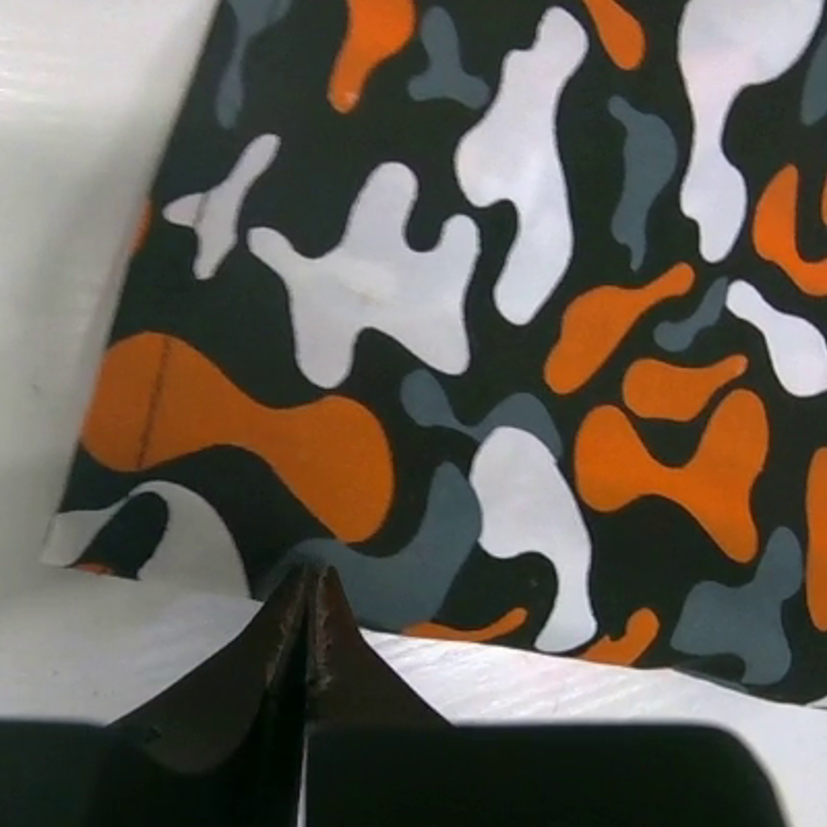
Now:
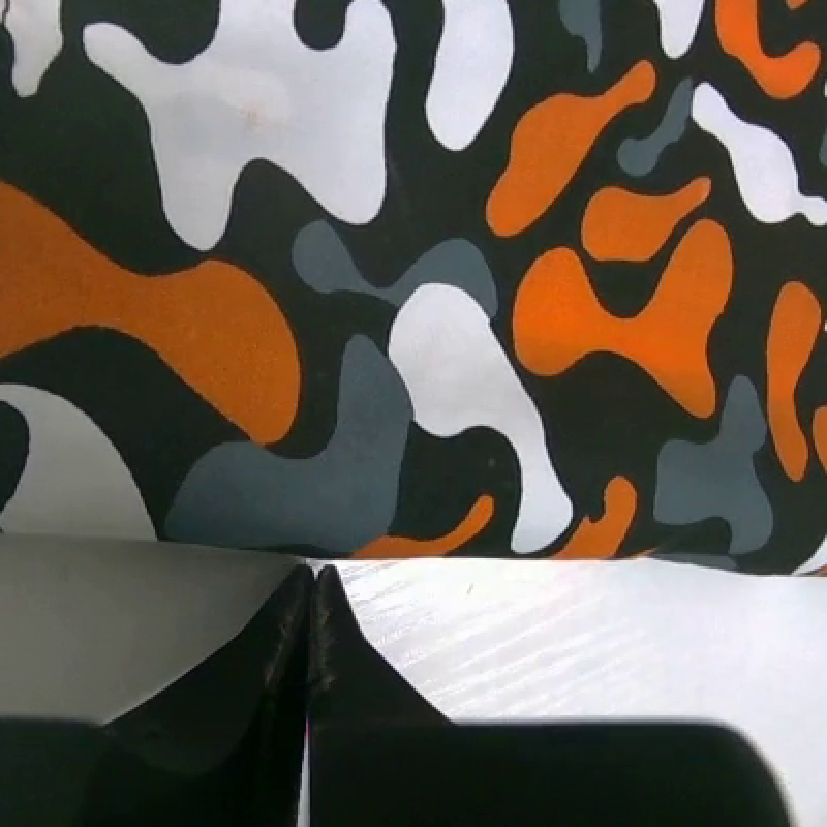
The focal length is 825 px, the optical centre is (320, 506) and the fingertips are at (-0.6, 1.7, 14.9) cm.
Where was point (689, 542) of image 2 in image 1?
[704, 667]
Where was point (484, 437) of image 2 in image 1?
[532, 561]
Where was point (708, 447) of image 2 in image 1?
[738, 590]
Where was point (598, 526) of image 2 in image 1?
[618, 643]
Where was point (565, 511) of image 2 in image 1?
[589, 628]
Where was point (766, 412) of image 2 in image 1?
[805, 562]
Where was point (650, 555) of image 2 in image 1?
[670, 670]
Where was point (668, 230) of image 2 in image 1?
[706, 397]
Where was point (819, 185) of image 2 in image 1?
out of view
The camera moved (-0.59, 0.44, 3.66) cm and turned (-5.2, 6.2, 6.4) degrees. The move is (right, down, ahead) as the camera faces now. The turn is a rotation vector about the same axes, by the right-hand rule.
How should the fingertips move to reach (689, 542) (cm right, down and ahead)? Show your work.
Same point in image 1: (704, 667)
Lens distortion: small
Without the rotation = (704, 667) rotated by (5.2, -6.2, -6.4) degrees = (607, 549)
Disparity in x = 607 − 689 = -82 px
Pixels from centre = 607 − 320 = 287 px
Depth = (focal length × move right − pixels from centre × move ahead) / disparity = (825 × (-0.59) − 287 × 3.66) / (-82) = (-486.75 − 1050.42) / (-82) = -1537.17 / (-82) = 18.7 cm
Right of the camera = (x − centre x) × depth / focal length = (689 − 320) × 18.7 / 825 = 8.4 cm
Down from the camera = (y − centre y) × depth / focal length = (542 − 506) × 18.7 / 825 = 0.8 cm
Offset = (right, down, depth) − fingertips = (8.4, 0.8, 18.7) − (-0.6, 1.7, 14.9) = (9.0, -0.9, 3.8) cm
Would the fingertips close on that exact spot? no
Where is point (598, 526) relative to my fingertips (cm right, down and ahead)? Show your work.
Same point in image 1: (618, 643)
Lens distortion: small
Without the rotation = (618, 643) rotated by (5.2, -6.2, -6.4) degrees = (527, 536)
Disparity in x = 527 − 598 = -71 px
Pixels from centre = 527 − 320 = 207 px
Depth = (focal length × move right − pixels from centre × move ahead) / disparity = (825 × (-0.59) − 207 × 3.66) / (-71) = (-486.75 − 757.62) / (-71) = -1244.37 / (-71) = 17.5 cm
Right of the camera = (x − centre x) × depth / focal length = (598 − 320) × 17.5 / 825 = 5.9 cm
Down from the camera = (y − centre y) × depth / focal length = (526 − 506) × 17.5 / 825 = 0.4 cm
Offset = (right, down, depth) − fingertips = (5.9, 0.4, 17.5) − (-0.6, 1.7, 14.9) = (6.5, -1.3, 2.6) cm
Would the fingertips close on that exact spot? no
